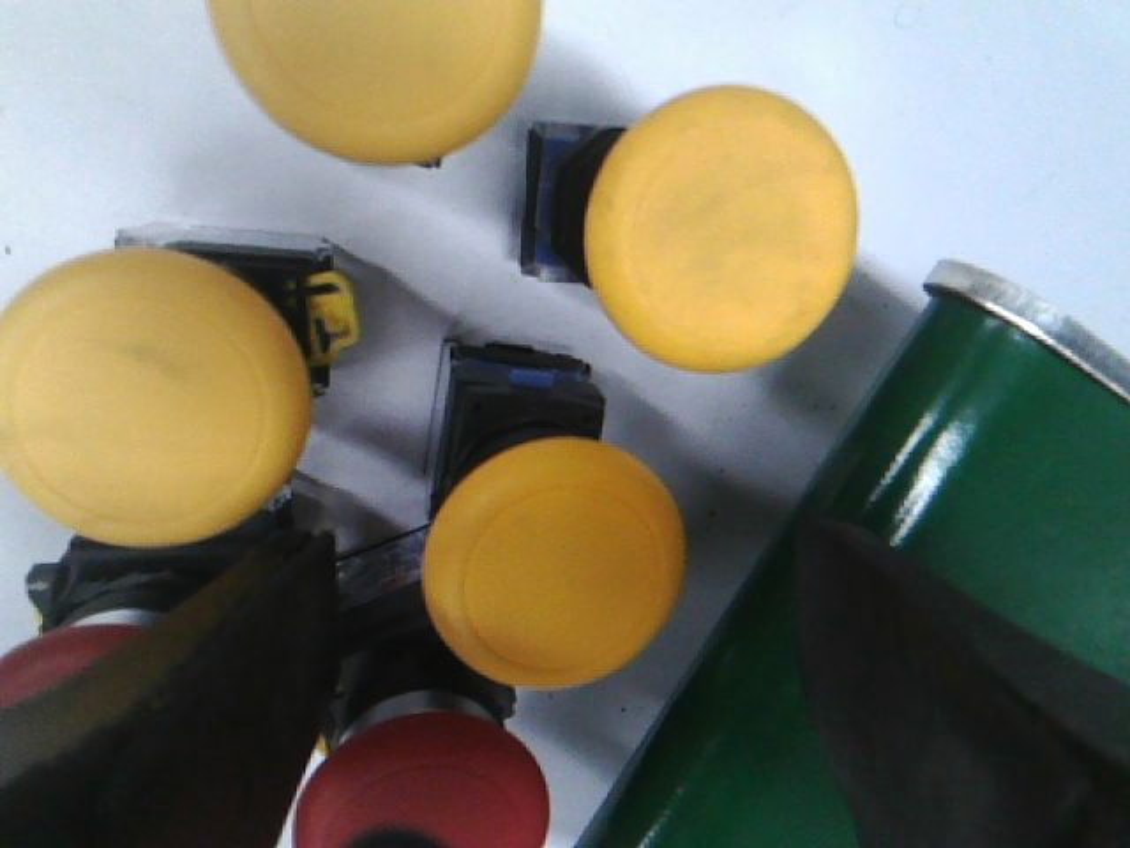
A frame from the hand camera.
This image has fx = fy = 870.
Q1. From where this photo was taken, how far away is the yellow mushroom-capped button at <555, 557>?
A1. 12.4 cm

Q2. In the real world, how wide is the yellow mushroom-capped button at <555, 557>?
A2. 3.8 cm

